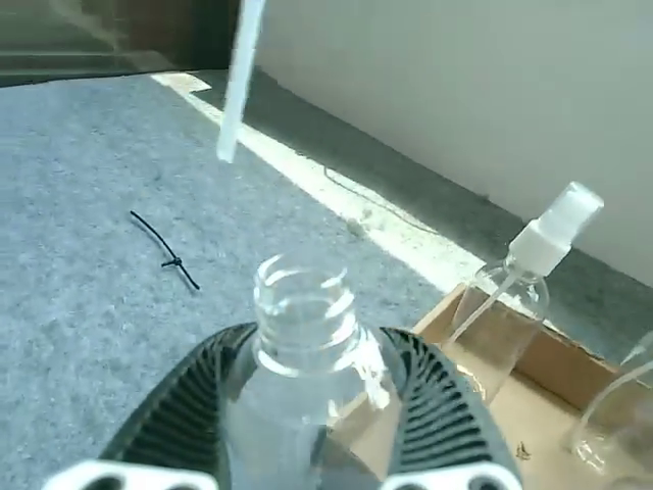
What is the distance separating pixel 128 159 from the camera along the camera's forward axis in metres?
0.446

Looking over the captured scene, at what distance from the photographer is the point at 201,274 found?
1.104ft

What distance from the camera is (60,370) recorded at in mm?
257

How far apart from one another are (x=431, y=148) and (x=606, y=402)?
35.0 centimetres

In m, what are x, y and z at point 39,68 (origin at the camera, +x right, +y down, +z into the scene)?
(-0.370, -0.219, 0.568)

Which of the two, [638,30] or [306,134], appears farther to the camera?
[306,134]

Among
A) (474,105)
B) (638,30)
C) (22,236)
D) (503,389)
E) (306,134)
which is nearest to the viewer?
(503,389)

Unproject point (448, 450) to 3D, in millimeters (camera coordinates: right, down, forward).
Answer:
(19, 36, 81)

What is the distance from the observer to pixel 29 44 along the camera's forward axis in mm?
547

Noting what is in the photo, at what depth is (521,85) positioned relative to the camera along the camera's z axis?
447 millimetres

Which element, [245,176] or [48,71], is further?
[48,71]

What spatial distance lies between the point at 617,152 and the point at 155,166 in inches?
16.70

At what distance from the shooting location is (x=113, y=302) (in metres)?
0.301

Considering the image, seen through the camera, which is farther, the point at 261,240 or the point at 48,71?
the point at 48,71

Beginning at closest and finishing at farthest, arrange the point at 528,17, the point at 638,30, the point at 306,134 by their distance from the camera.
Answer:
the point at 638,30 → the point at 528,17 → the point at 306,134

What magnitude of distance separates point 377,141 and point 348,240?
0.734 ft

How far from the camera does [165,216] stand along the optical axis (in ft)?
1.258

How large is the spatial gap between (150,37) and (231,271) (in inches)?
18.16

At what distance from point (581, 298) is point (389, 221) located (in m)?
0.178

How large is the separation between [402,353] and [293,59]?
0.619m

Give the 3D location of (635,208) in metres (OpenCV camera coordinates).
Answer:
(0.265, -0.033, 0.412)

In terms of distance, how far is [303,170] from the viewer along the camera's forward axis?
1.605 ft

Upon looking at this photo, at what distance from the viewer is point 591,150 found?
0.422 meters
